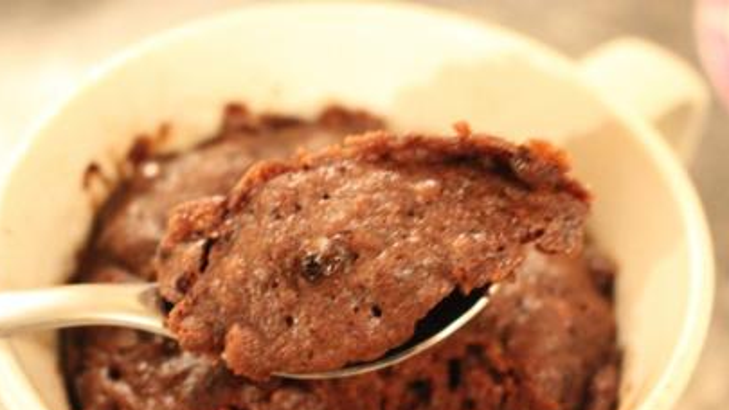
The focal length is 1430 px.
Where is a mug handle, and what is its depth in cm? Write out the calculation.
Position in the image: (652, 89)
Edge pixels: (598, 47), (702, 128)
Apparent span = sqrt((702 - 598)^2 + (128 - 47)^2) = 132 px
Actual span ≈ 1.9 cm
Distance from the camera = focal length * actual span / apparent span = 1430 * 1.9 / 132 = 20.6 cm
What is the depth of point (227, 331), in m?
0.167
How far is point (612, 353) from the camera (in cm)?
19.2
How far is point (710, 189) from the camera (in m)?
0.256
